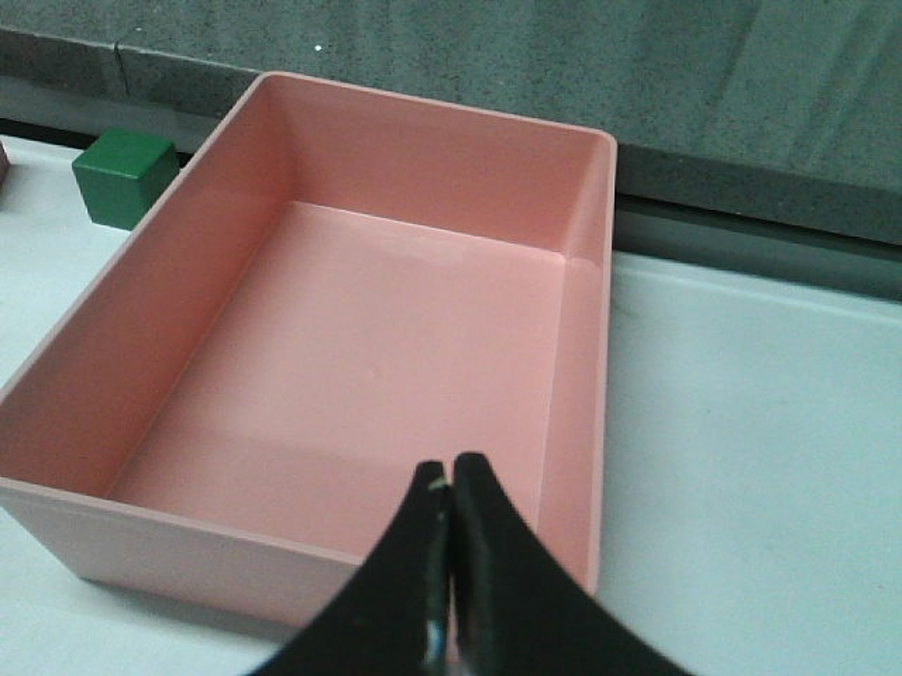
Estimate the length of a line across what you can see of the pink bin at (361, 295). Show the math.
Actual size ≈ 24.6 cm
Edges: (46, 338), (606, 361)
Size in the image = sqrt((606 - 46)^2 + (361 - 338)^2) = 560 px
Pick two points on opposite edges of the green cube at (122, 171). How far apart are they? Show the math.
Actual size ≈ 6.9 cm
Edges: (89, 212), (151, 136)
Size in the image = sqrt((151 - 89)^2 + (212 - 136)^2) = 98 px
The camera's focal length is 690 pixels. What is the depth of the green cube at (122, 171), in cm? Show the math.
Depth = focal length * actual size / size in the image = 690 * 6.9 / 98 = 48.6 cm
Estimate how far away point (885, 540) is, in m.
0.39
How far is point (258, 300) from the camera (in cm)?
45.8
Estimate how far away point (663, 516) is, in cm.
38.3
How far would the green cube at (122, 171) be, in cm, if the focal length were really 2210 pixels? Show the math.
Depth = focal length * actual size / size in the image = 2210 * 6.9 / 98 = 155.6 cm
